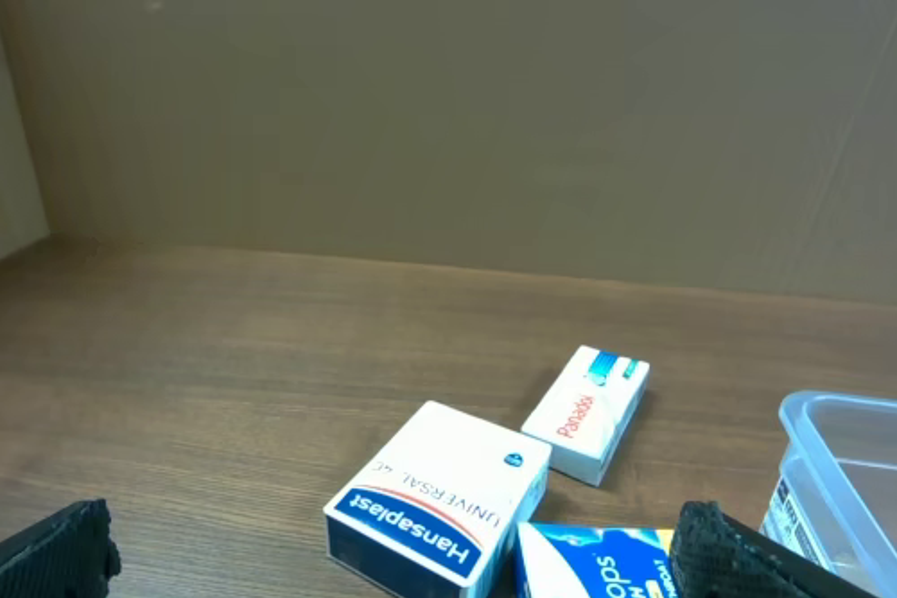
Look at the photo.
Need the left-right offset of the container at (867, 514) wrt the fingertips. No need to be exact. Say it as you would aloud. sixteen centimetres right
How far ahead of your fingertips is the container, counting only the way the gripper faces? No need to be exact. Say it as you would aloud. seven centimetres
